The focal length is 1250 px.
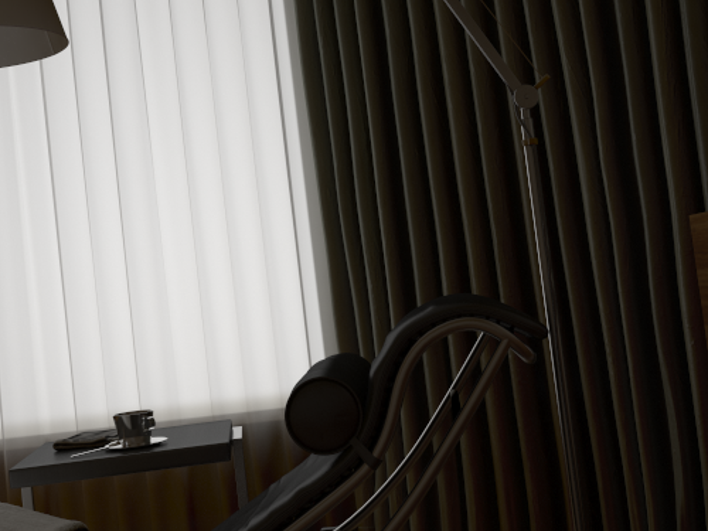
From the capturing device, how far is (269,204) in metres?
3.92

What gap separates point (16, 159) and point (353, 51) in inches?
46.2

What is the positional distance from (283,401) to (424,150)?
0.93 metres

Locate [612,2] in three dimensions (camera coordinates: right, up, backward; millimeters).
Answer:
(635, 648, -3052)

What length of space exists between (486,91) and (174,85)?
1.14 metres

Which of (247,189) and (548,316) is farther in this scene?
(247,189)

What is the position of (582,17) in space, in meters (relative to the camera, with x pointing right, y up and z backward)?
(0.56, 0.60, -3.03)

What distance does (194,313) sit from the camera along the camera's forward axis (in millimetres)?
3955

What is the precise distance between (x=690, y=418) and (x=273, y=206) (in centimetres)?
154

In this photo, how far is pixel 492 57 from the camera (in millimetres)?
2575

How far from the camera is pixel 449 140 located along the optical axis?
344cm

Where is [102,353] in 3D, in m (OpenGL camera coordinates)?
(-0.79, -0.27, -3.93)

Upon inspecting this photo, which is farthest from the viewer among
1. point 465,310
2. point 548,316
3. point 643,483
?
point 643,483

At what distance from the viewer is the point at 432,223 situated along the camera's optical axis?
11.5 ft

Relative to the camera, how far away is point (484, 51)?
8.45 feet

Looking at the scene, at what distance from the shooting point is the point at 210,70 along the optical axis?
3.91 metres

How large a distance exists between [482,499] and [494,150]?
93 cm

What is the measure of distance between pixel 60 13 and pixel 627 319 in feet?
6.86

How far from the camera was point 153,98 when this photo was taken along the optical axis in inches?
156

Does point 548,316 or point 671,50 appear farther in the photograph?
point 671,50

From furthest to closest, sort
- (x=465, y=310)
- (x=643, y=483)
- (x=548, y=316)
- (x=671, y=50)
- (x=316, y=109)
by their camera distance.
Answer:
(x=316, y=109)
(x=643, y=483)
(x=671, y=50)
(x=548, y=316)
(x=465, y=310)

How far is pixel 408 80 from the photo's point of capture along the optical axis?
3.49 metres

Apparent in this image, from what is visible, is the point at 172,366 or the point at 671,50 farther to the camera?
the point at 172,366
